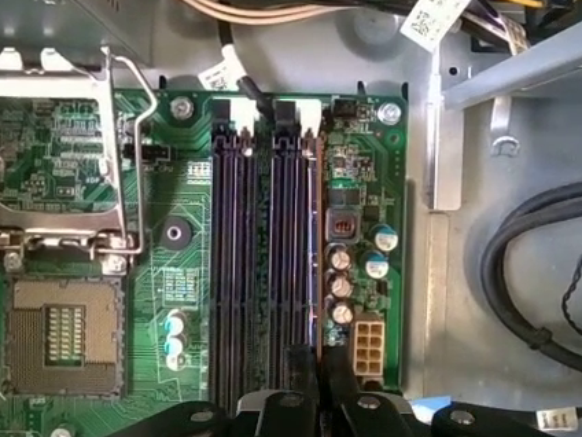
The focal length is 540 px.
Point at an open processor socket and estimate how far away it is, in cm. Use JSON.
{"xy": [67, 333], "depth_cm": 19.0}
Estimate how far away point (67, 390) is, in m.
0.189
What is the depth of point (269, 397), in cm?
12.1
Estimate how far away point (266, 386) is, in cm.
18.7
